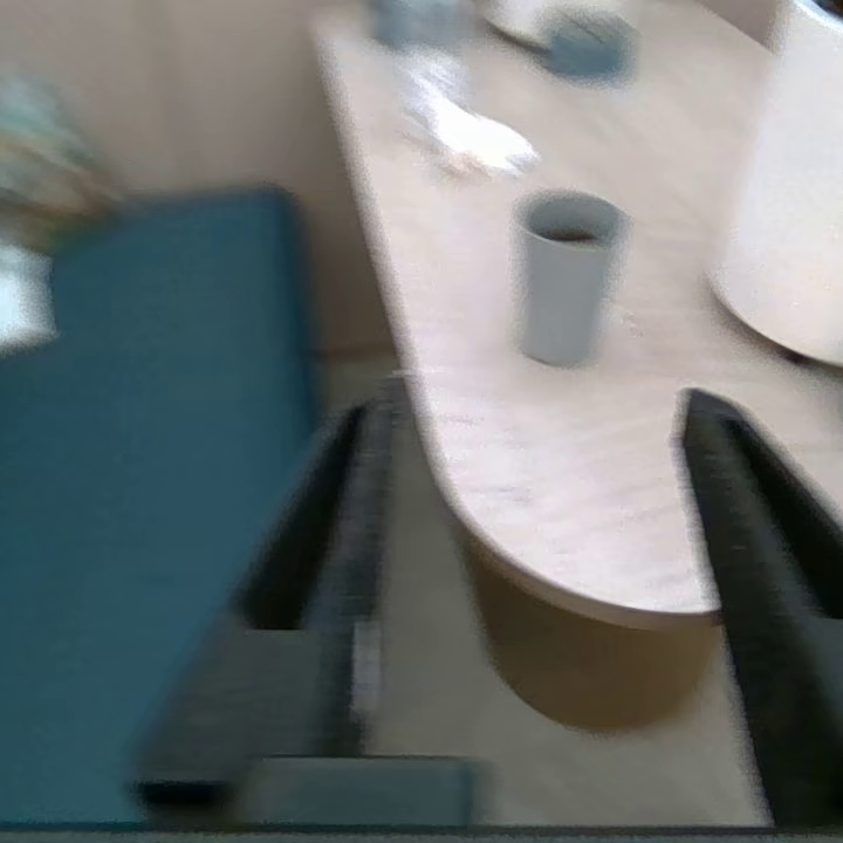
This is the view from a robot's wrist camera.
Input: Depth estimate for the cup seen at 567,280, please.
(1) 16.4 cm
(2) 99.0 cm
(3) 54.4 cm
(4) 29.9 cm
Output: (3) 54.4 cm
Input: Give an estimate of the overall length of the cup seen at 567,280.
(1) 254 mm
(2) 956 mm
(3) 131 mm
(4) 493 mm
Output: (3) 131 mm
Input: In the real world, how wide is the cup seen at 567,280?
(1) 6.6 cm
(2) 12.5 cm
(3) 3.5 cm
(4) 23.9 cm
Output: (1) 6.6 cm
